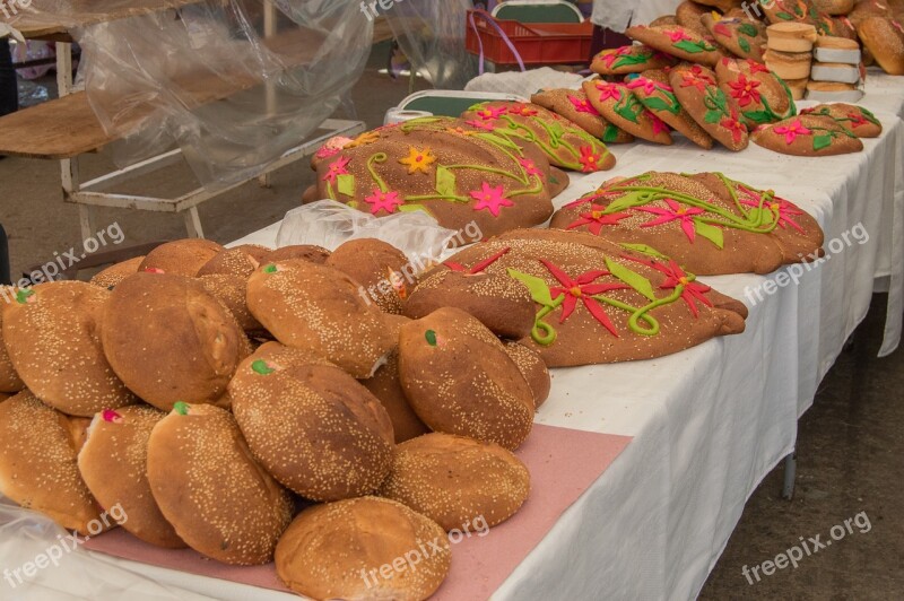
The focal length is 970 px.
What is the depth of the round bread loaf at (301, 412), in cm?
109.0
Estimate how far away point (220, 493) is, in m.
1.054
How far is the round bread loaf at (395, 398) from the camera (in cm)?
130.4
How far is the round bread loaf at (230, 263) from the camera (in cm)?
146.4
